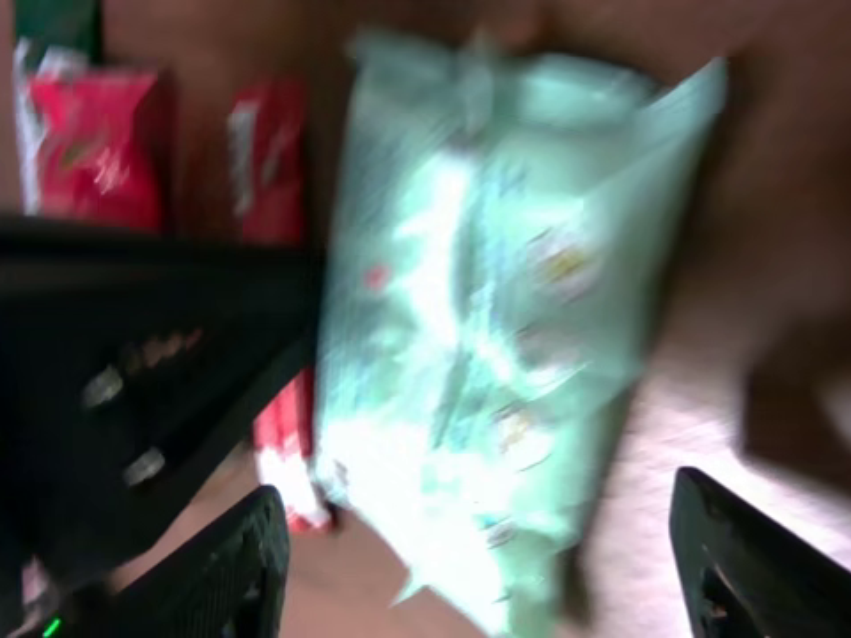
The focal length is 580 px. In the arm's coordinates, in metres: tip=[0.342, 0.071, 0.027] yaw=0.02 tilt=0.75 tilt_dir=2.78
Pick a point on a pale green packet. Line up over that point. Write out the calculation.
Pale green packet: pixel (523, 158)
Spot straight below the gripper: (549, 475)
Offset right in the picture ≈ -0.003 m
Offset up in the picture ≈ 0.061 m
Picture right, in the arm's axes = (cos(yaw), sin(yaw)) = (cos(0.02), sin(0.02)) = (1.000, 0.020)
Picture up, in the arm's axes = (-sin(yaw), cos(yaw)) = (-0.020, 1.000)
Move = offset right × picture right + offset up × picture up = -0.003 × (1.000, 0.020) + 0.061 × (-0.020, 1.000) = (-0.004, 0.061) m
Goal = tip + move = (0.342, 0.071) + (-0.004, 0.061) = (0.338, 0.132) m
Distance to move = √((-0.004)² + 0.061²) = 0.061 m
Already lined up (within 0.02 m)? 0.061 ≥ 0.02, so no
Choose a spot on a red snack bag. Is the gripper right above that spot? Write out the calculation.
Red snack bag: pixel (105, 108)
Spot straight below the gripper: (549, 475)
Offset right in the picture ≈ -0.214 m
Offset up in the picture ≈ 0.094 m
Picture right, in the arm's axes = (cos(yaw), sin(yaw)) = (cos(0.02), sin(0.02)) = (1.000, 0.020)
Picture up, in the arm's axes = (-sin(yaw), cos(yaw)) = (-0.020, 1.000)
Move = offset right × picture right + offset up × picture up = -0.214 × (1.000, 0.020) + 0.094 × (-0.020, 1.000) = (-0.216, 0.090) m
Goal = tip + move = (0.342, 0.071) + (-0.216, 0.090) = (0.126, 0.161) m
Distance to move = √((-0.216)² + 0.090²) = 0.234 m
Lined up (within 0.02 m)? 0.234 ≥ 0.02, so no
